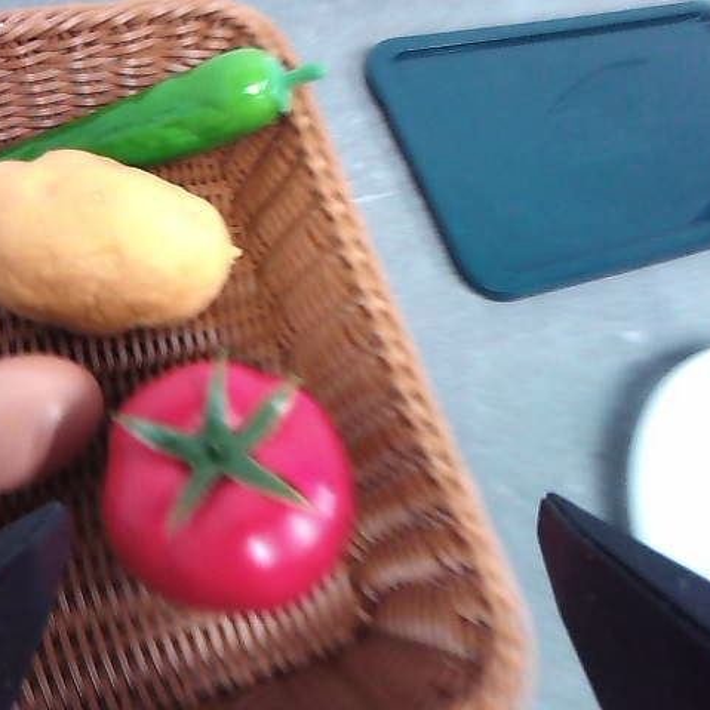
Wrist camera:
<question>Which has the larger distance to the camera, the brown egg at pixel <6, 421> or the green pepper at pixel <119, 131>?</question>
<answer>Farther: the green pepper</answer>
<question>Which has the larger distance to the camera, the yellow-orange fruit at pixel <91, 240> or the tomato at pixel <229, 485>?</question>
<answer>Farther: the yellow-orange fruit</answer>
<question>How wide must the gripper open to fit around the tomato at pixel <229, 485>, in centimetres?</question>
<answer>Something like 7.7 centimetres.</answer>
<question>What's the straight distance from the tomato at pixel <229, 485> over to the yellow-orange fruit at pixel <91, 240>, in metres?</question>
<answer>About 0.099 metres.</answer>
